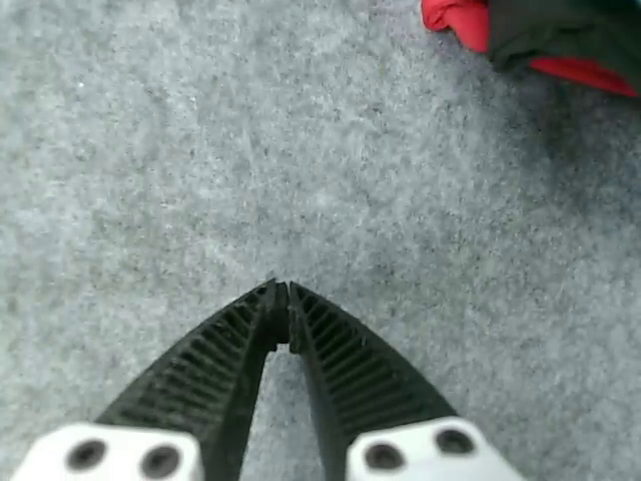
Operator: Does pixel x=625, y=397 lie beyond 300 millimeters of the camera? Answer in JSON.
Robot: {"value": false}
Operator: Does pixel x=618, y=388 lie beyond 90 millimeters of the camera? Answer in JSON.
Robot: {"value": true}
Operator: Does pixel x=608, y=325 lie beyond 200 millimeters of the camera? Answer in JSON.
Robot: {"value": false}
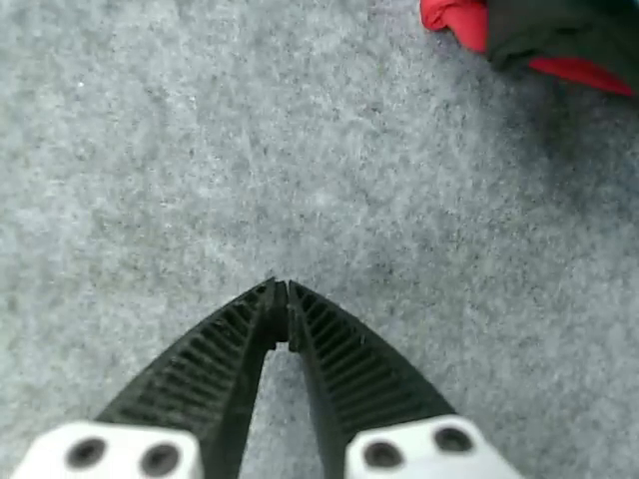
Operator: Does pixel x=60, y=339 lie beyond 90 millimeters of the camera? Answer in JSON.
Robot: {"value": true}
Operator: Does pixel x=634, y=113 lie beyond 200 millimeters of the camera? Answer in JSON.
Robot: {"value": false}
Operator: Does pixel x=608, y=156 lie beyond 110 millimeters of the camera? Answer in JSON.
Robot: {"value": true}
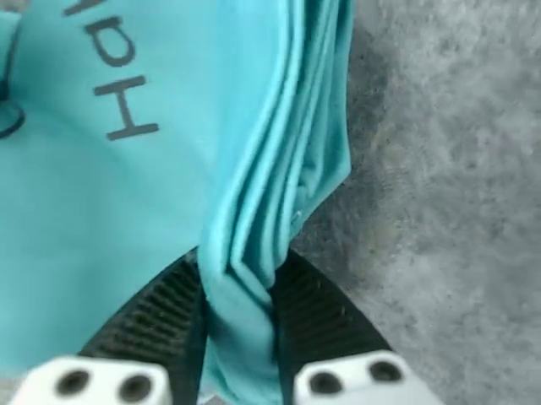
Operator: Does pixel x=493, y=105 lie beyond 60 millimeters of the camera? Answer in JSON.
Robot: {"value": true}
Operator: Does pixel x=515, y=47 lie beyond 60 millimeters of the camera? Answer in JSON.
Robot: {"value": true}
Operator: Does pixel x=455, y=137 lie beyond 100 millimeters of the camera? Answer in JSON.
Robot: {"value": true}
